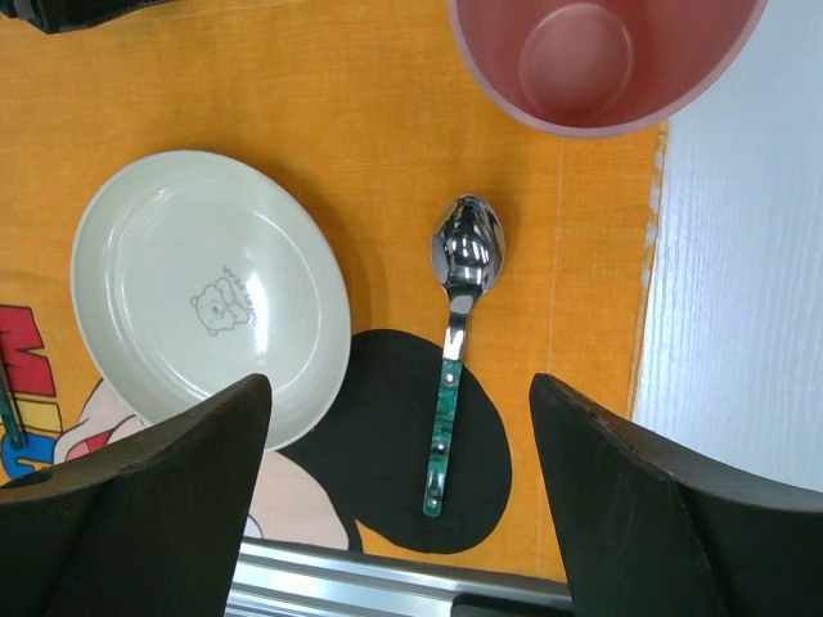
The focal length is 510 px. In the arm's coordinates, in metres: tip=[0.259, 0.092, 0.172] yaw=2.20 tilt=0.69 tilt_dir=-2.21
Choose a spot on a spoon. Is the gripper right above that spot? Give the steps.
Spoon: pixel (453, 348)
Where the gripper would land: (463, 294)
Gap right in the image ≈ -0.006 m
Gap up in the image ≈ -0.034 m
Image right, in the arm's axes = (cos(yaw), sin(yaw)) = (cos(2.20), sin(2.20)) = (-0.589, 0.808)
Image up, in the arm's axes = (-sin(yaw), cos(yaw)) = (-0.808, -0.589)
Move = gap right * image right + gap up * image up = -0.006 * (-0.589, 0.808) + (-0.034) * (-0.808, -0.589) = (0.031, 0.015) m
Target = tip + move = (0.259, 0.092) + (0.031, 0.015) = (0.290, 0.107) m
Length of the move = sqrt(0.031^2 + 0.015^2) = 0.034 m
Lined up (within 0.02 m)? 0.034 >= 0.02, so no
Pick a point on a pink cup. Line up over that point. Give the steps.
Pink cup: pixel (598, 58)
Where the gripper would land: (463, 294)
Gap right in the image ≈ 0.064 m
Gap up in the image ≈ 0.123 m
Image right, in the arm's axes = (cos(yaw), sin(yaw)) = (cos(2.20), sin(2.20)) = (-0.589, 0.808)
Image up, in the arm's axes = (-sin(yaw), cos(yaw)) = (-0.808, -0.589)
Move = gap right * image right + gap up * image up = 0.064 * (-0.589, 0.808) + 0.123 * (-0.808, -0.589) = (-0.137, -0.021) m
Target = tip + move = (0.259, 0.092) + (-0.137, -0.021) = (0.122, 0.071) m
Length of the move = sqrt((-0.137)^2 + (-0.021)^2) = 0.139 m
Lined up to begin with (within 0.02 m)? 0.139 >= 0.02, so no
